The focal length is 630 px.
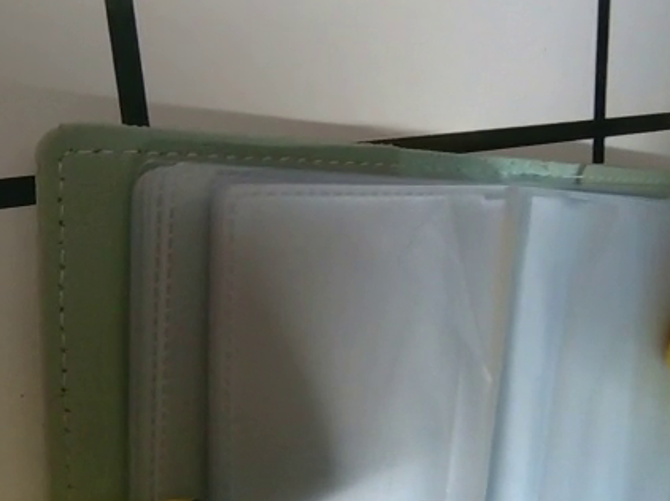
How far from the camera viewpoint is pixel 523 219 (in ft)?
0.410

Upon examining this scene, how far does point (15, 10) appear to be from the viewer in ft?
0.268

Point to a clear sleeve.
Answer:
[351, 363]

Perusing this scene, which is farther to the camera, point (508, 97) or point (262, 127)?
point (508, 97)

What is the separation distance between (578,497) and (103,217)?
4.99 inches

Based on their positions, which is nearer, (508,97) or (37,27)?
(37,27)

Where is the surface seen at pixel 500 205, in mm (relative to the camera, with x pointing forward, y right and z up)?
(119, 31, 8)

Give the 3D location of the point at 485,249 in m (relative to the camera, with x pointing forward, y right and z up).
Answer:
(0.118, 0.027, 0.000)

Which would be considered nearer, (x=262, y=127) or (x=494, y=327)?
(x=262, y=127)

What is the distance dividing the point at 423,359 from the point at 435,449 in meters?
0.019

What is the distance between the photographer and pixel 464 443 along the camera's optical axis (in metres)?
0.122

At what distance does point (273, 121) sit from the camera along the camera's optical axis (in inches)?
4.02

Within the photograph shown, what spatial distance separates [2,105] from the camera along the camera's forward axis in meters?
0.082

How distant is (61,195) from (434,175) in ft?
0.208

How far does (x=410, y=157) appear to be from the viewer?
0.113 metres

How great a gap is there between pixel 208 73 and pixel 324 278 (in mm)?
36

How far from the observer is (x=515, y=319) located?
0.419 ft

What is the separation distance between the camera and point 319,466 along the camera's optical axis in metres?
0.103
